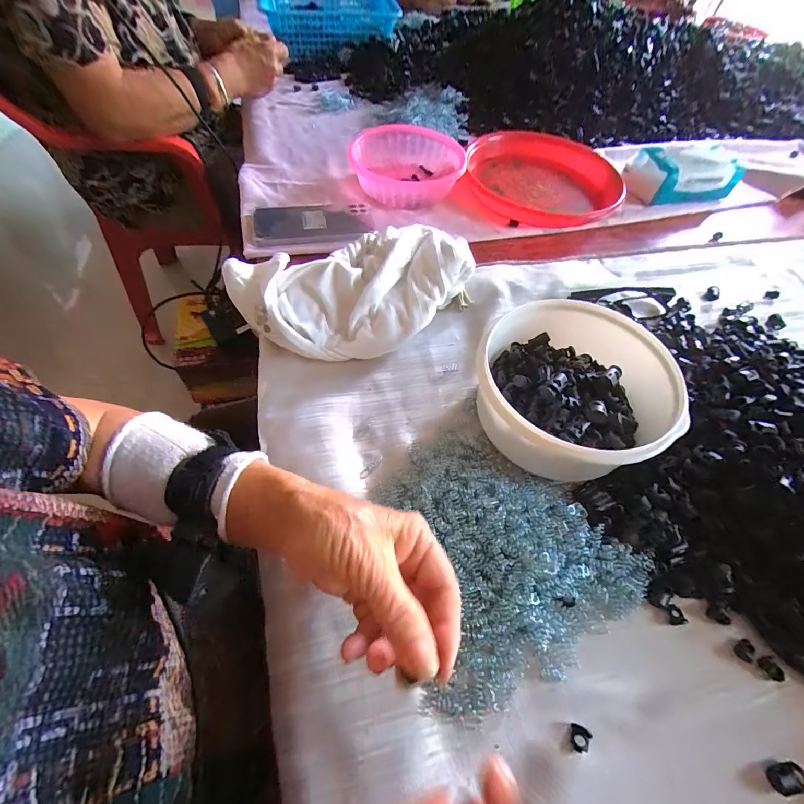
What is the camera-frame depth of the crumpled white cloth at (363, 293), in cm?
42.5
